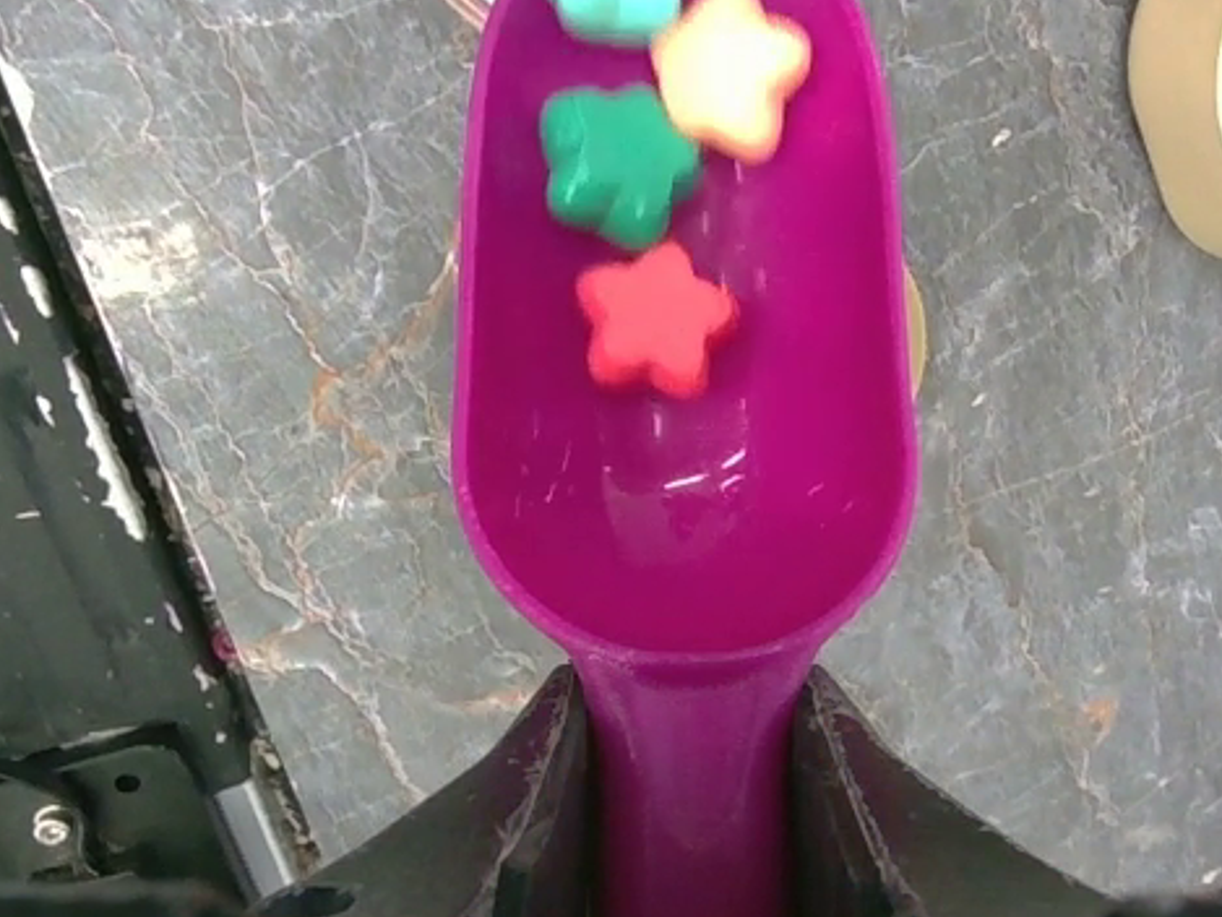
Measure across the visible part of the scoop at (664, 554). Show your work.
Actual size ~ 4.9 cm
Opposite edges: (478, 554), (897, 554)
Size in the image = 897 - 478 = 419 px
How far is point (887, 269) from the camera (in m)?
0.146
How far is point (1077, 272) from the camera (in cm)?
31.9
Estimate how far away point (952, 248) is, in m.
0.305
